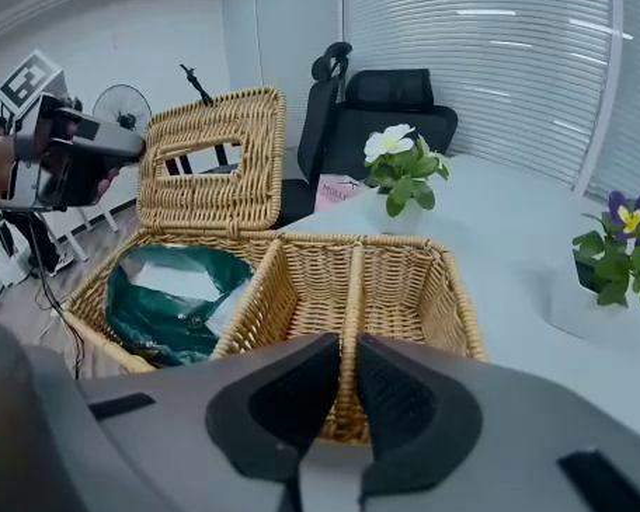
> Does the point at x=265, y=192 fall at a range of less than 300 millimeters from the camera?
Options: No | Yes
Yes
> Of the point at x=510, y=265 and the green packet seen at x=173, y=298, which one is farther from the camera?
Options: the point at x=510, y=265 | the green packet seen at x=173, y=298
the point at x=510, y=265
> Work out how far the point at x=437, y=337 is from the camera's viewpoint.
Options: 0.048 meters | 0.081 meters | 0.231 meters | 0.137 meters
0.137 meters
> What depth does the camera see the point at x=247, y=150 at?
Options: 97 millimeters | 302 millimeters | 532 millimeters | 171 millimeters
171 millimeters
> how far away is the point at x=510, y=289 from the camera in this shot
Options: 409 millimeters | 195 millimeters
195 millimeters
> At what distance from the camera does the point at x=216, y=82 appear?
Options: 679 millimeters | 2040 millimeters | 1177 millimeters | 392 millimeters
2040 millimeters
